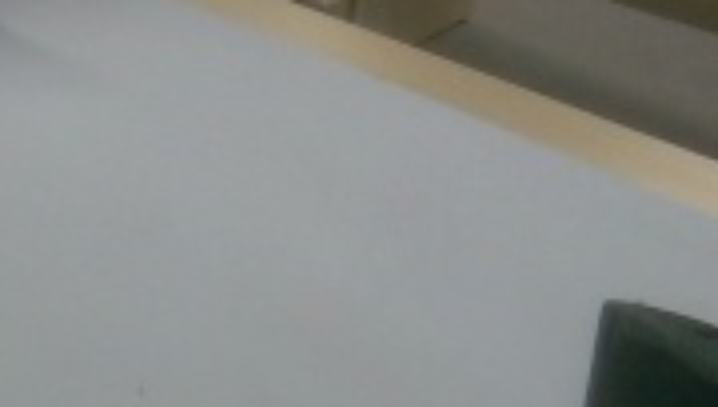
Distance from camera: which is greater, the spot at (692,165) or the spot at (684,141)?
The spot at (684,141).
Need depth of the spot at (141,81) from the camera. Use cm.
42.2 centimeters.
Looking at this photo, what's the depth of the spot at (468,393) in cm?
28.3 centimeters.
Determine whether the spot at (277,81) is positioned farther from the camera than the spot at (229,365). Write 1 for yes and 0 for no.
1
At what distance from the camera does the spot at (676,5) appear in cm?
163.3 centimeters.
